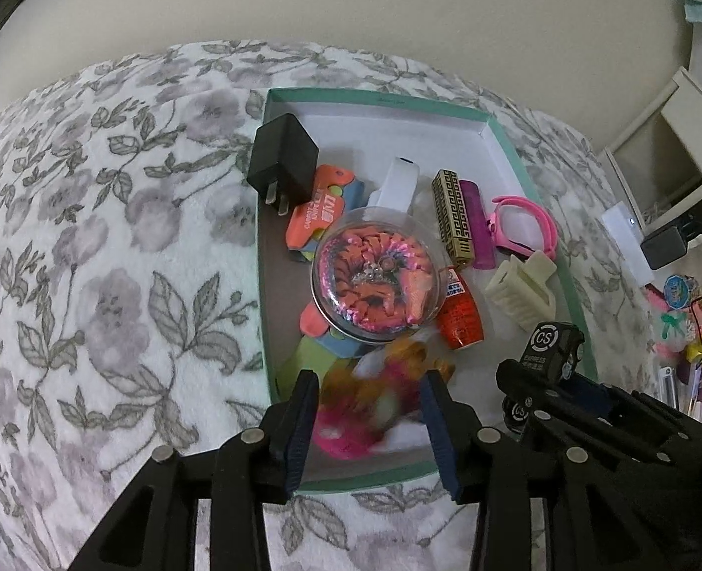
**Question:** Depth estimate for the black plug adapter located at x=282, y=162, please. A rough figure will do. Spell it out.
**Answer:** sixteen centimetres

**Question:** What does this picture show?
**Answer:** A black robotic gripper reaches over a shallow, green-edged box of assorted small items, including a power plug and a round clear-topped container, on a floral fabric.

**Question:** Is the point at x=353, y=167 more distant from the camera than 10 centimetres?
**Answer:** yes

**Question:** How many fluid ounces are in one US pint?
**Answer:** 16 fluid ounces

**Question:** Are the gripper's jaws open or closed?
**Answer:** They are open

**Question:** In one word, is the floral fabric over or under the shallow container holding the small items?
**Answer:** Under

